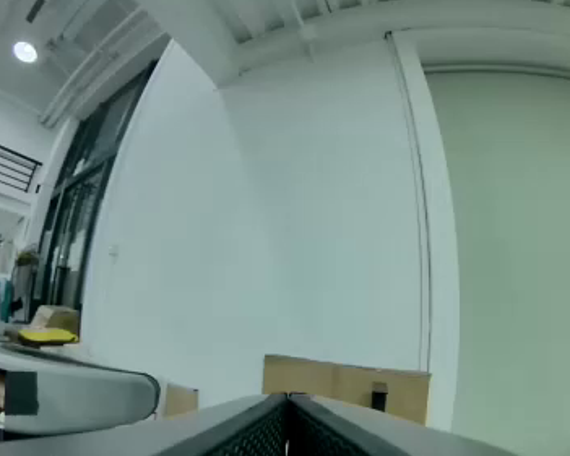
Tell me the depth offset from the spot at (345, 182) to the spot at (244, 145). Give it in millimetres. 326 millimeters.
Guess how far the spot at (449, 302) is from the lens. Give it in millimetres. 681 millimeters.
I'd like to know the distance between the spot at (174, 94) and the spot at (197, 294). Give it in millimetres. 1809 millimeters.
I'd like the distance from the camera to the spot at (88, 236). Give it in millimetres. 2456 millimeters.
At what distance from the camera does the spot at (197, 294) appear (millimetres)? 1135 millimeters.
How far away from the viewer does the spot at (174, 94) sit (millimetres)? 1984 millimeters.
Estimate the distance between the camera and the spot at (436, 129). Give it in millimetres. 914 millimeters.
